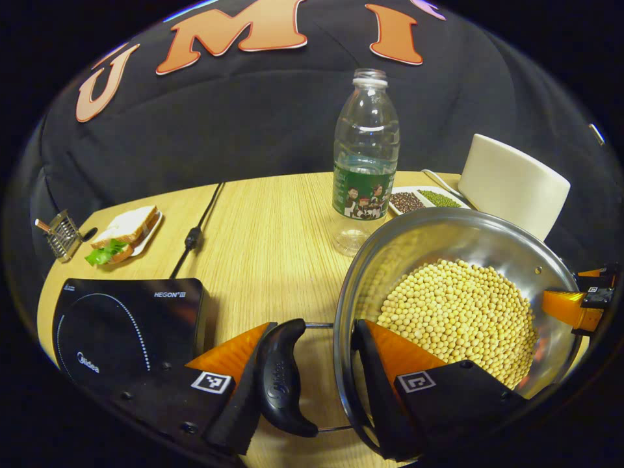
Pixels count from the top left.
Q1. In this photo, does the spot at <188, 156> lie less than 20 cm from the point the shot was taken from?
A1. No.

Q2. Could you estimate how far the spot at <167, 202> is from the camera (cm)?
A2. 34.9

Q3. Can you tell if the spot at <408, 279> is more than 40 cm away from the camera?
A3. No.

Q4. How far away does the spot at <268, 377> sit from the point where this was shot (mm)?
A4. 72

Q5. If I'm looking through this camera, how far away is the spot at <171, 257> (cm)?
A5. 22.9

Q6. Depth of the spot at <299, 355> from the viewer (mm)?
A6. 149

